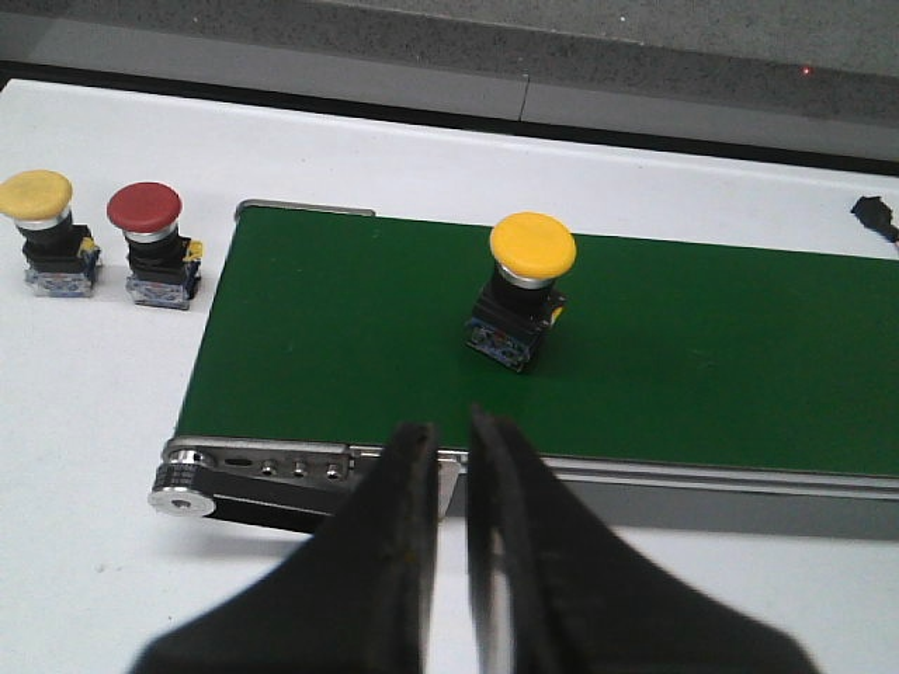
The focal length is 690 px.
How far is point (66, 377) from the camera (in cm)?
39.1
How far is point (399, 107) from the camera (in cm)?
57.6
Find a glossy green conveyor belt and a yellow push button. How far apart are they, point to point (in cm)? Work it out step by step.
Glossy green conveyor belt: pixel (694, 354), depth ≈ 36.7 cm
Yellow push button: pixel (531, 245), depth ≈ 29.7 cm
Gap in the image plane ≈ 10.8 cm
Depth gap = 36.7 - 29.7 = 7.0 cm
Distance = √(gap in the image plane² + depth gap²) = √(10.8² + 7.0²) = 12.9 cm
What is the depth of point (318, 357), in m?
0.339
